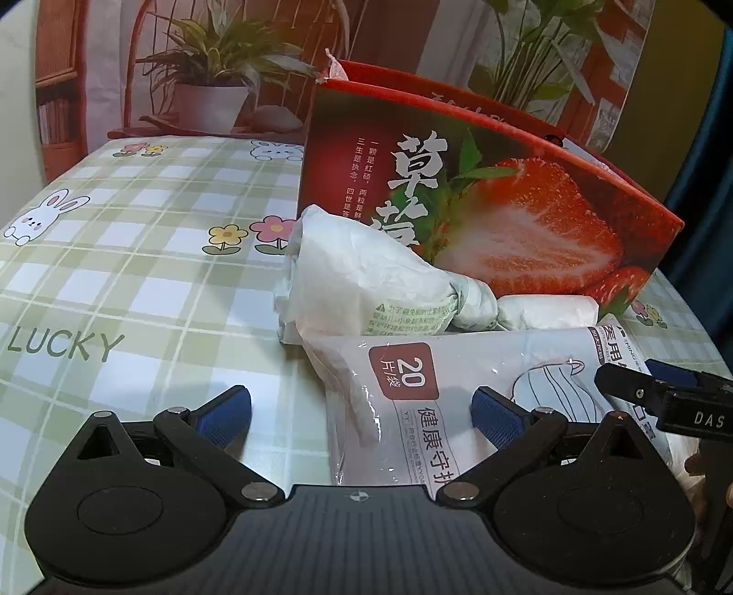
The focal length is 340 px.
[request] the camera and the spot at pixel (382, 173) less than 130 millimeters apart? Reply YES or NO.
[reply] NO
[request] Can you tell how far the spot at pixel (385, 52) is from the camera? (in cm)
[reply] Along the camera's viewing axis, the spot at pixel (385, 52) is 40.6 centimeters out.
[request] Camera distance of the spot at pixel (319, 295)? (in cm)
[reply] The spot at pixel (319, 295) sits 15.7 centimeters from the camera.
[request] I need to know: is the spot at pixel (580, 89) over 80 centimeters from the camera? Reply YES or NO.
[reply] NO
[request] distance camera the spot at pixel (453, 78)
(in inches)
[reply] The spot at pixel (453, 78) lies at roughly 17.4 inches from the camera.
